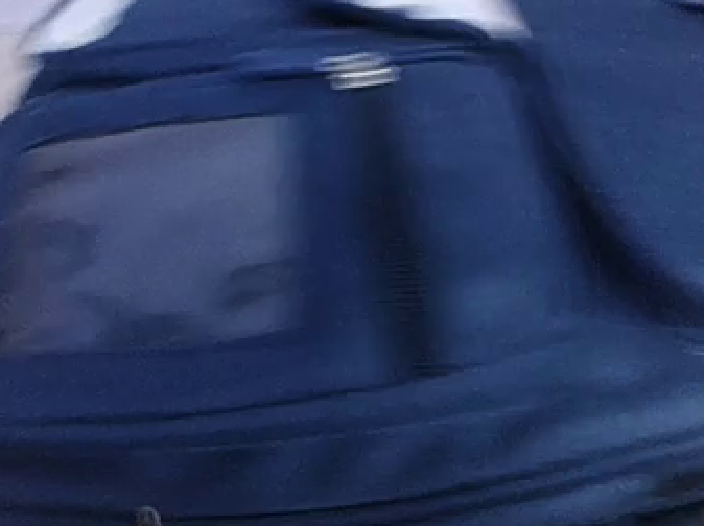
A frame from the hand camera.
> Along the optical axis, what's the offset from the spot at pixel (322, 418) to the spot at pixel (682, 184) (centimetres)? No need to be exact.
4 cm
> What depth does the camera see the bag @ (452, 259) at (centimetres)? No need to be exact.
19 cm
